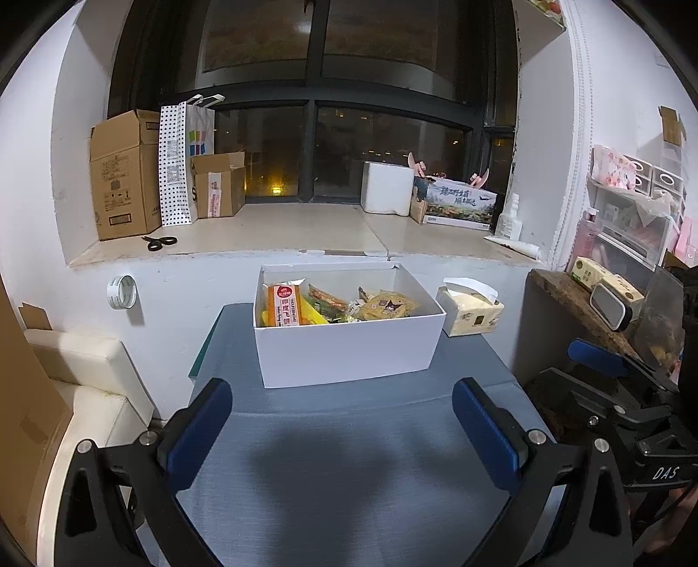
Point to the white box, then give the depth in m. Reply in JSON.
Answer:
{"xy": [347, 356], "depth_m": 0.386}

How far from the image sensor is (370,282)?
0.568 m

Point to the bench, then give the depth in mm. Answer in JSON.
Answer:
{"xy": [349, 471], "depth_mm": 286}

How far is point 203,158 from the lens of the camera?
65.4 cm

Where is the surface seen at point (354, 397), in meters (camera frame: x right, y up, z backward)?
(0.016, -0.146, -0.390)

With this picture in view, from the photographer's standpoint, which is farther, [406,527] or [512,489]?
[406,527]

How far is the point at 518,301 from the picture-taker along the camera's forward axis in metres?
0.717

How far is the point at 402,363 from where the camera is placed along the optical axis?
42.6cm

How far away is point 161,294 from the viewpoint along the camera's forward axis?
0.550 metres

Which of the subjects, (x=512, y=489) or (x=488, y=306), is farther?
(x=488, y=306)

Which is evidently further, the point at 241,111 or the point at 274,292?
the point at 241,111

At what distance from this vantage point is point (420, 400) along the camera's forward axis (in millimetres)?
392

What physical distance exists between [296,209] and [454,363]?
0.717 m

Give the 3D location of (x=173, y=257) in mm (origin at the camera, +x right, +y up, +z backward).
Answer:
(-383, 101, -511)

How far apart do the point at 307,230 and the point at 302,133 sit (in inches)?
19.57

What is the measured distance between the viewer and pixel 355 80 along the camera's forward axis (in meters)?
0.756

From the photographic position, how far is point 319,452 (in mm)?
306

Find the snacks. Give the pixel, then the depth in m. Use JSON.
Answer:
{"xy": [336, 303], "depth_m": 0.465}

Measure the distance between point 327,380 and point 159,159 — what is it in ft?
2.573

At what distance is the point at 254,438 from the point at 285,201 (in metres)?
0.904
